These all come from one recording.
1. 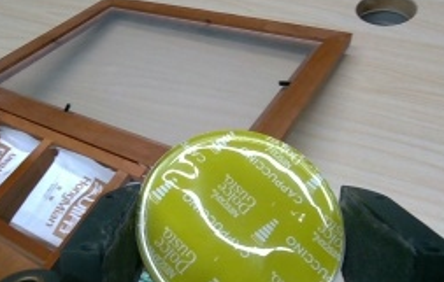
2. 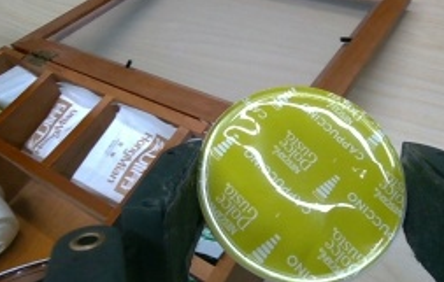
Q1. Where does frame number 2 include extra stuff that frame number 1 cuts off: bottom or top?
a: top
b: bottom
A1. b: bottom

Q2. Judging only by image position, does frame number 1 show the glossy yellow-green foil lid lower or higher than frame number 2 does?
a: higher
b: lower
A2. b: lower

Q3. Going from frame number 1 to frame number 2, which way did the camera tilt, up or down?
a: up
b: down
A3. b: down

